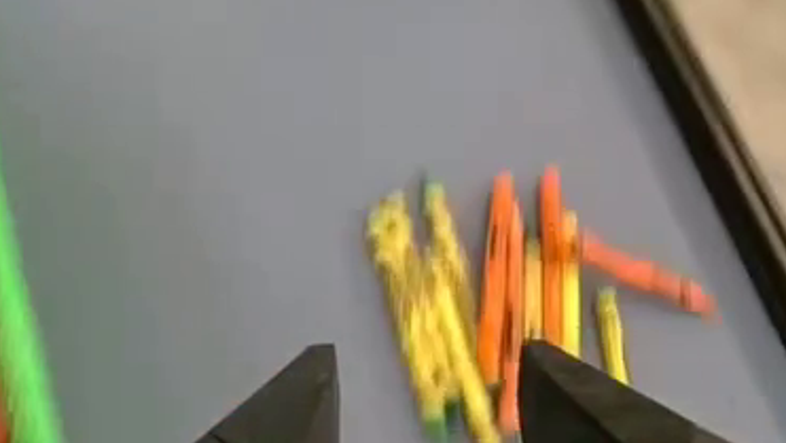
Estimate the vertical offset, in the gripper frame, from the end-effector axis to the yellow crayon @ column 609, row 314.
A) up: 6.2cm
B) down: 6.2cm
B

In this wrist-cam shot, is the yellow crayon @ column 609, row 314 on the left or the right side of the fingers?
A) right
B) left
A

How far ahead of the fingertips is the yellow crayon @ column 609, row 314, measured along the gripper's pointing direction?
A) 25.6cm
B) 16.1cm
B

